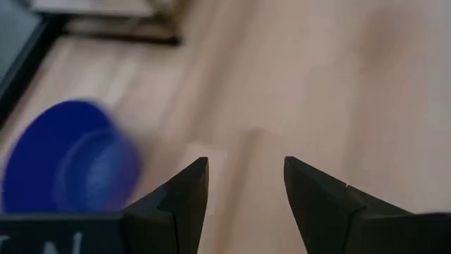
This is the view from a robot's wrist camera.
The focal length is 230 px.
fingertip plane to the solid blue mini bowl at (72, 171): 10.8 cm
the solid blue mini bowl side-to-side offset from the jaws: Left by 17.0 cm
